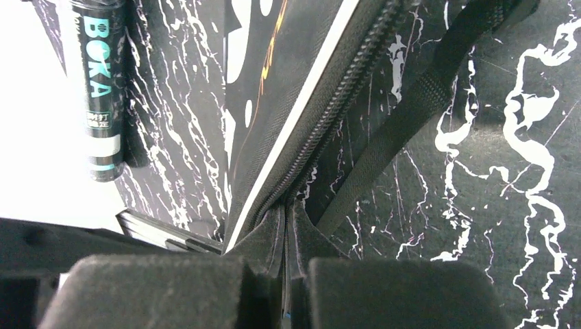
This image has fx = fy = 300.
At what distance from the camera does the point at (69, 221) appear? about 638mm
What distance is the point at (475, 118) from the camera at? about 186mm
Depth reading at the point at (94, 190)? about 669mm
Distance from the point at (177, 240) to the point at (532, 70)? about 564mm
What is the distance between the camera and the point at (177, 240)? about 561mm
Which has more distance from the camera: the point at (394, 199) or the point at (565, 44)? the point at (394, 199)
